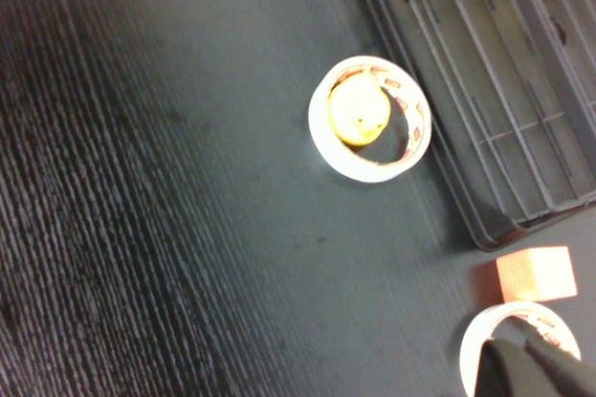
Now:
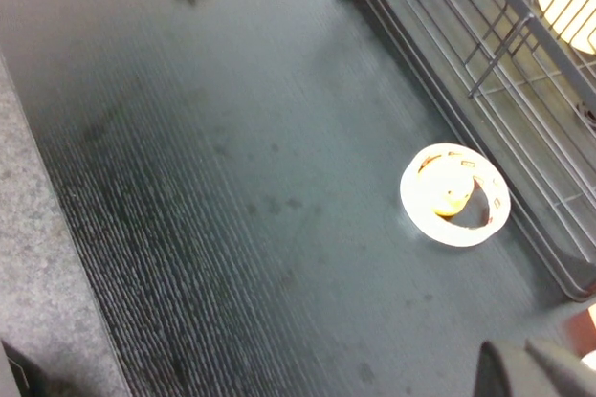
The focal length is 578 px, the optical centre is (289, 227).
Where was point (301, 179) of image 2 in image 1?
[188, 86]
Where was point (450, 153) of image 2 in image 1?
[373, 69]
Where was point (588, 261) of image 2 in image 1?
[503, 212]
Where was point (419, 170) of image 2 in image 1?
[333, 88]
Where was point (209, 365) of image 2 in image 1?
[46, 310]
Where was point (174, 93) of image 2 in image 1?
out of view
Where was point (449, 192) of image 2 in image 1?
[359, 120]
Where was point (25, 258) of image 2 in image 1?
out of view
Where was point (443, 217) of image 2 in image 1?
[351, 148]
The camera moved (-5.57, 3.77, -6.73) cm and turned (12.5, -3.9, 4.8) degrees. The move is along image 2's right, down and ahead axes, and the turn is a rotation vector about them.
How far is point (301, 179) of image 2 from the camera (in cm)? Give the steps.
Same point in image 1: (188, 86)
Lens distortion: small
With the camera's turn undone = (188, 86) rotated by (-12.5, 3.9, -4.8) degrees = (225, 222)
Disparity in x = 225 - 301 = -76 px
Pixels from centre = 225 - 289 = -64 px
Depth = (focal length · move right - pixels from centre · move ahead) / disparity = (578 · (-5.57) - (-64) · (-6.73)) / (-76) = (-3219.46 - 430.72) / (-76) = -3650.18 / (-76) = 48.0 cm
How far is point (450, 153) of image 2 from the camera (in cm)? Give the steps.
Same point in image 1: (373, 69)
Lens distortion: small
With the camera's turn undone = (373, 69) rotated by (-12.5, 3.9, -4.8) degrees = (402, 190)
Disparity in x = 402 - 450 = -48 px
Pixels from centre = 402 - 289 = 113 px
Depth = (focal length · move right - pixels from centre · move ahead) / disparity = (578 · (-5.57) - 113 · (-6.73)) / (-48) = (-3219.46 - (-760.49)) / (-48) = -2458.97 / (-48) = 51.2 cm
